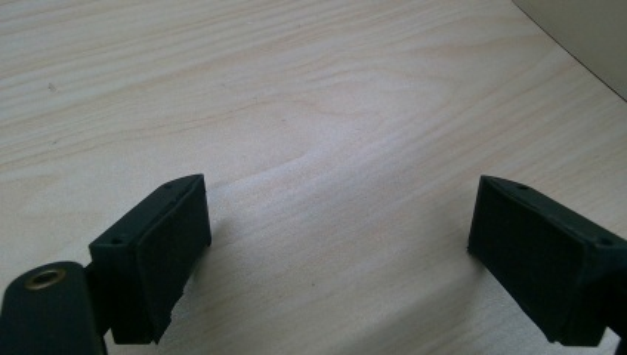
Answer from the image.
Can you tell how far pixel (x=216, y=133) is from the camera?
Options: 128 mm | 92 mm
128 mm
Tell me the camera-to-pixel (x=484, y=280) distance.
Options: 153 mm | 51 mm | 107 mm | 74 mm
107 mm
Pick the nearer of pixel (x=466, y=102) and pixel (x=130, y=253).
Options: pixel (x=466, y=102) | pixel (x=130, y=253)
pixel (x=130, y=253)
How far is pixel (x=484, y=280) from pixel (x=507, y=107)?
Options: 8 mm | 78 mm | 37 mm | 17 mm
78 mm
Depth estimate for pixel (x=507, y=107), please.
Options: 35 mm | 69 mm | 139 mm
139 mm
